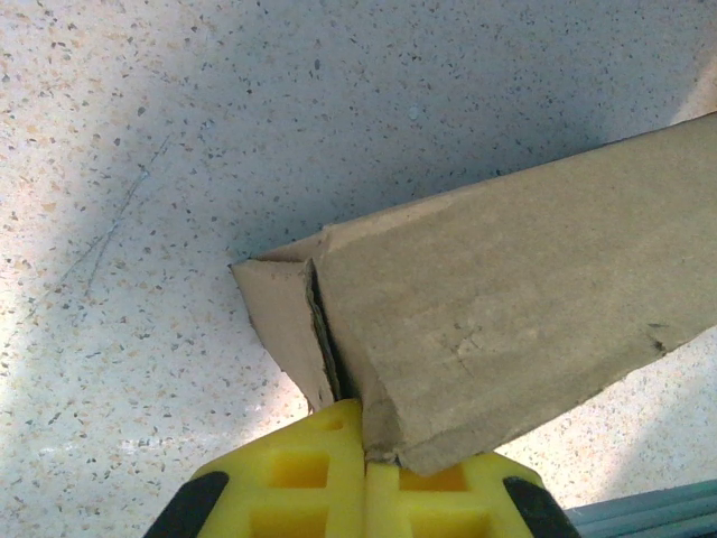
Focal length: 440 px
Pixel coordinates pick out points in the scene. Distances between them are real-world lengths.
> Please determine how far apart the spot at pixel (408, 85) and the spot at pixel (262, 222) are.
12.0 cm.
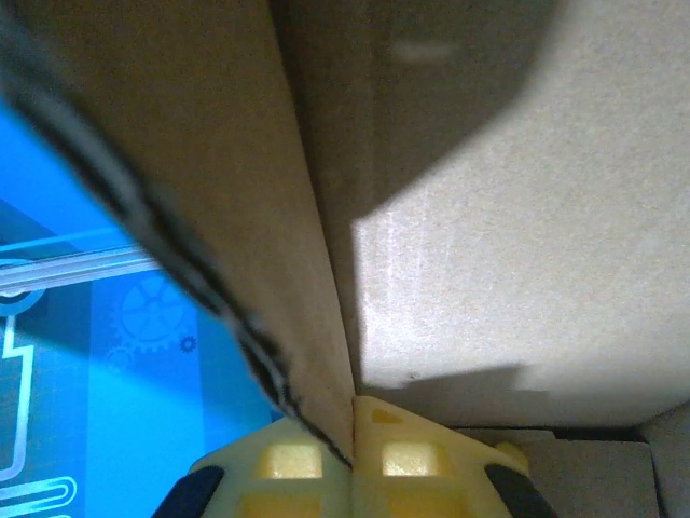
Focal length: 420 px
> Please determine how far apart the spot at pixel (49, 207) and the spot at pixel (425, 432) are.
71.4 cm.
